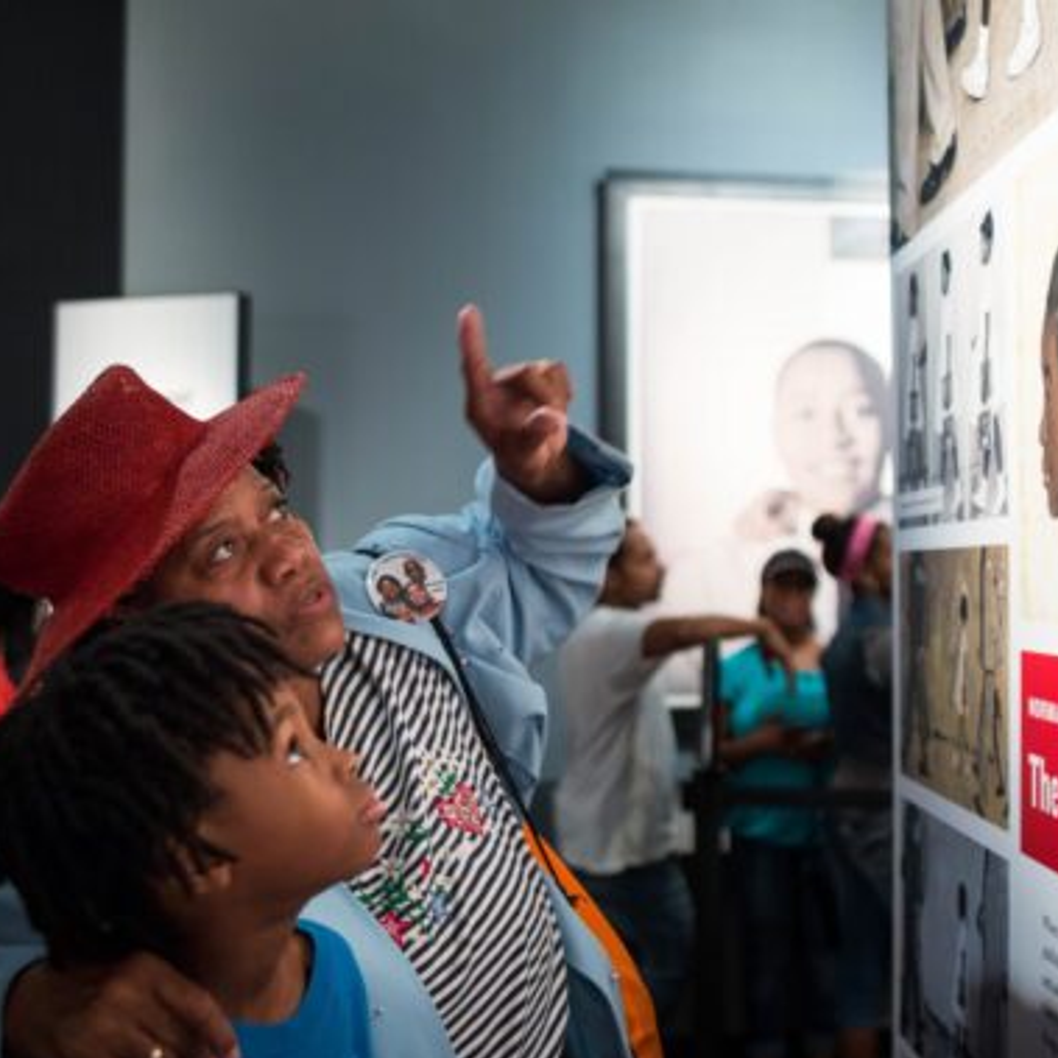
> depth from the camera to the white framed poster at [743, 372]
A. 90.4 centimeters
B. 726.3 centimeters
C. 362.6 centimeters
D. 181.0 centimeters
C
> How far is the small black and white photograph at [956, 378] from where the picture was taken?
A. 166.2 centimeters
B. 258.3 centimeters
A
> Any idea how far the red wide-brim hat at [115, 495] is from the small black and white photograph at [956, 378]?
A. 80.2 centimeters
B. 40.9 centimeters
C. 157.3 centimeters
A
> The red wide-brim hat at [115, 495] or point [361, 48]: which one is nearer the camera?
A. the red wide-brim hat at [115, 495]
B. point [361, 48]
A
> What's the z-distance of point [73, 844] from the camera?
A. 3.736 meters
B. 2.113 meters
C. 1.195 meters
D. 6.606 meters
C
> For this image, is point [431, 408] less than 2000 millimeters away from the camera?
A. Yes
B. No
B
